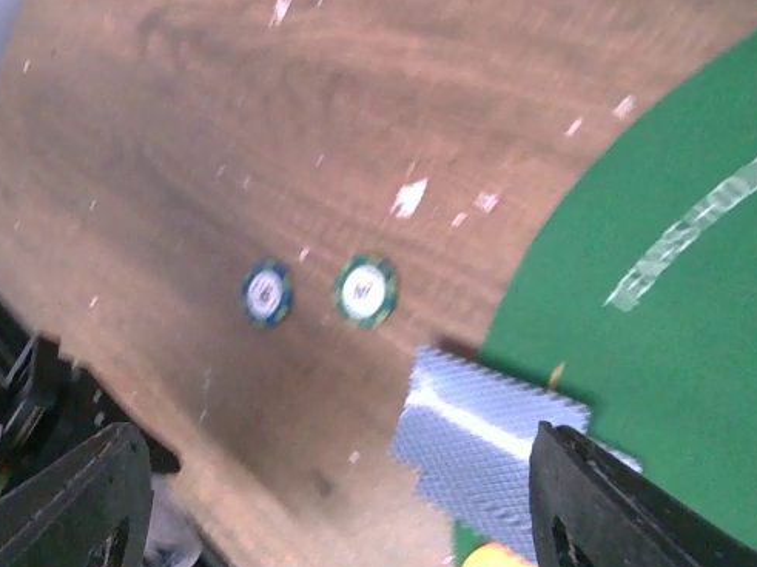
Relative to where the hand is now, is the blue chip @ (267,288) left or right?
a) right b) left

b)

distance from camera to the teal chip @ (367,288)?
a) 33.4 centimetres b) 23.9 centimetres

a)

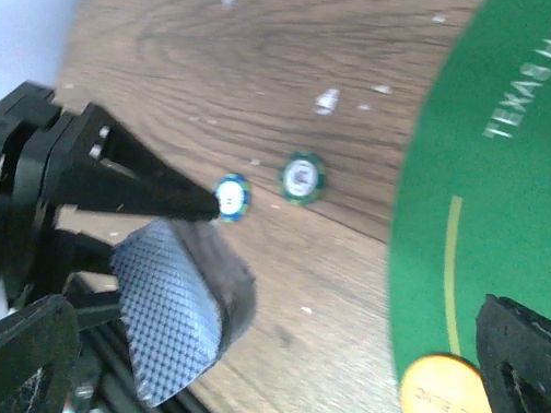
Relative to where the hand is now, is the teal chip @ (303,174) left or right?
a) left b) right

b)

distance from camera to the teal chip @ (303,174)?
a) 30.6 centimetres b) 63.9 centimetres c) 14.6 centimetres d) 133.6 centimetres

a)

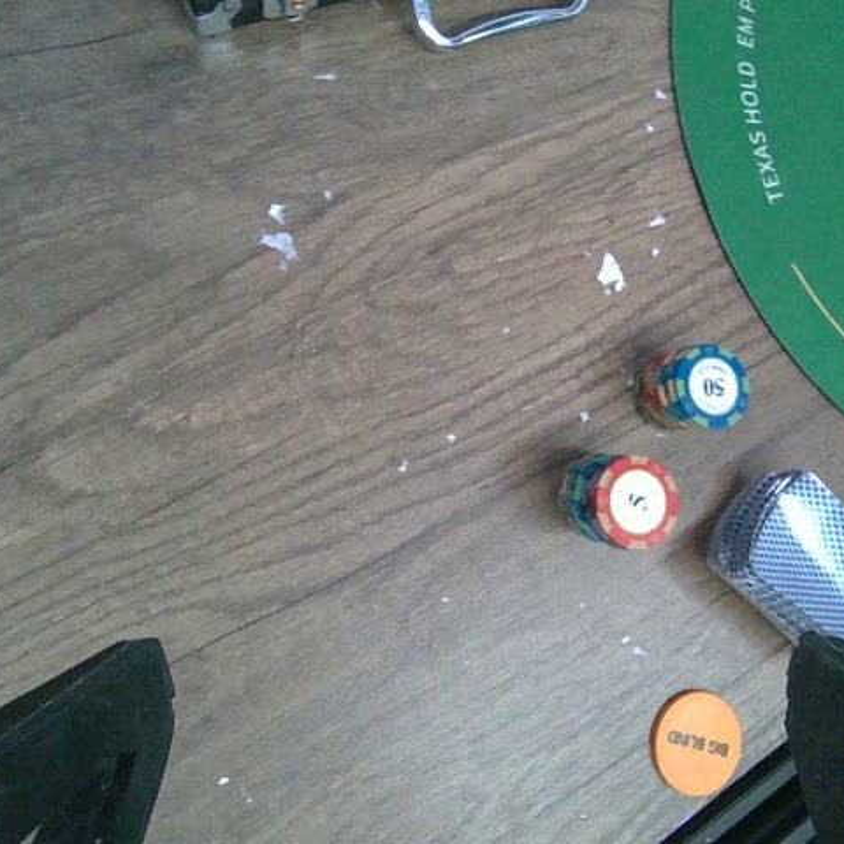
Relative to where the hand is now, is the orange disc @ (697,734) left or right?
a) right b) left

a)

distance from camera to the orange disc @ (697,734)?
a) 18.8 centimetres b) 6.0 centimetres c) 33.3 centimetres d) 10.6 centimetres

c)

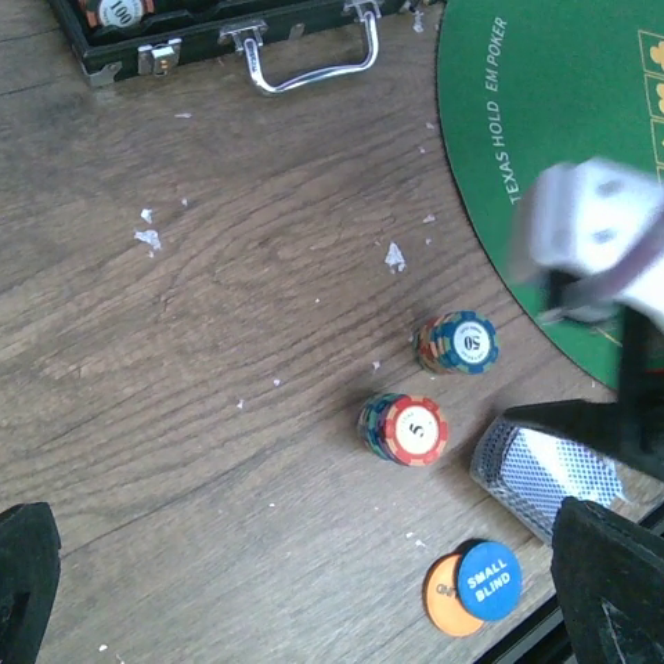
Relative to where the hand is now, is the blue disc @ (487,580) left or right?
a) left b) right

b)

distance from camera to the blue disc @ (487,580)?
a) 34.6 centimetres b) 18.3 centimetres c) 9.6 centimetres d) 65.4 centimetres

a)

